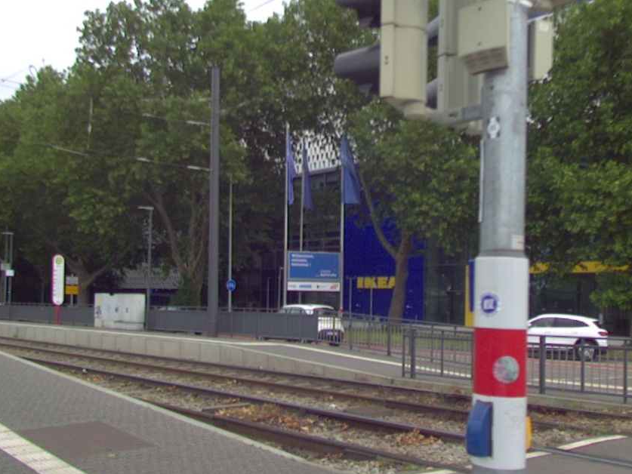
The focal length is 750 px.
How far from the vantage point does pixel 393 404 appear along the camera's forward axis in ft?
39.5

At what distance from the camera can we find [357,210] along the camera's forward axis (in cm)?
4591

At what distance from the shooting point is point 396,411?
11.2 meters

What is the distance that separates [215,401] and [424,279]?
55.9 meters

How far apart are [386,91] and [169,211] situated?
192ft

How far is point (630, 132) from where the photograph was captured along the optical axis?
30.7 m

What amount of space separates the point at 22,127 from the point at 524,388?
52.7 meters

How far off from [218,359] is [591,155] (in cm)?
2270

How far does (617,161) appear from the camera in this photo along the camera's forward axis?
111 feet

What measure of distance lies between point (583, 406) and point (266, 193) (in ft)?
125

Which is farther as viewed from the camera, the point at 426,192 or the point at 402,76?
the point at 426,192

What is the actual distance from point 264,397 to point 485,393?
3.82 metres

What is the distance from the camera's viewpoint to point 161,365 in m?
19.5

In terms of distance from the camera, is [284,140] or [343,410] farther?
[284,140]

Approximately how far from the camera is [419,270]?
6704cm

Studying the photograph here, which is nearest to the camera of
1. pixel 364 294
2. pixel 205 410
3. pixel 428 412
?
pixel 428 412

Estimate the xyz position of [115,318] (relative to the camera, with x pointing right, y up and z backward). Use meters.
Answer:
(-7.99, -3.14, -29.86)

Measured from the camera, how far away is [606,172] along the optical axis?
33459 mm

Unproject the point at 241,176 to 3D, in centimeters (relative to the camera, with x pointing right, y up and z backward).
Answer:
(-393, 306, -3977)

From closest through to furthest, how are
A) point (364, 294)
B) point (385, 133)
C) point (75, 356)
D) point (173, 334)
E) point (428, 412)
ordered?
point (428, 412), point (75, 356), point (173, 334), point (385, 133), point (364, 294)

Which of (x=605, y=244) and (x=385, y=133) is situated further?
(x=385, y=133)

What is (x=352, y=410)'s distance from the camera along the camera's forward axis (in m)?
11.4

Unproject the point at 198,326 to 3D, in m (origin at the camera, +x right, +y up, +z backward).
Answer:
(-4.05, -3.02, -25.86)
